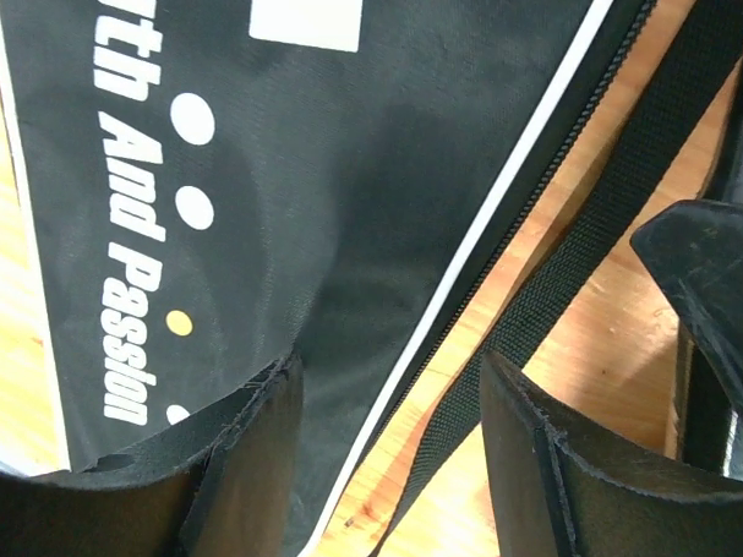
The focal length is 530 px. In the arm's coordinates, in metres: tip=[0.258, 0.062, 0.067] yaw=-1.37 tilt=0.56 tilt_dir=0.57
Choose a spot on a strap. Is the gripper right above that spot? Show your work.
Strap: at (705, 49)
Going straight down, the gripper lands at: (396, 350)
Offset right in the picture: about 0.079 m
Offset up in the picture: about 0.084 m
Picture right, in the arm's axes = (cos(yaw), sin(yaw)) = (cos(-1.37), sin(-1.37)) = (0.199, -0.980)
Picture up, in the arm's axes = (-sin(yaw), cos(yaw)) = (0.980, 0.199)
Move = offset right * picture right + offset up * picture up = 0.079 * (0.199, -0.980) + 0.084 * (0.980, 0.199) = (0.098, -0.061) m
Target = tip + move = (0.258, 0.062) + (0.098, -0.061) = (0.356, 0.001) m
Distance to move = sqrt(0.098^2 + (-0.061)^2) = 0.115 m
Lined up (within 0.02 m)? 0.115 >= 0.02, so no
